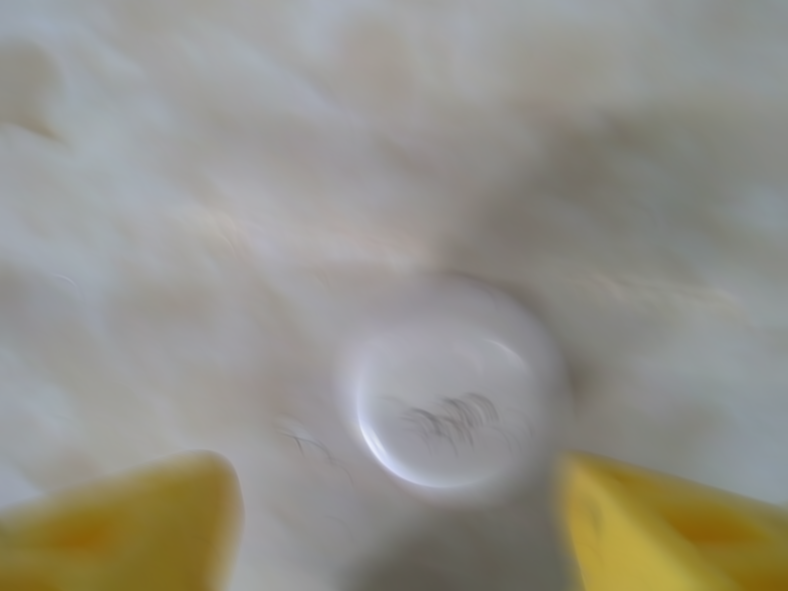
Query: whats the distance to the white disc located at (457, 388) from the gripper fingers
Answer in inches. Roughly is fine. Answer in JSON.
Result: {"estimate_in": 1}
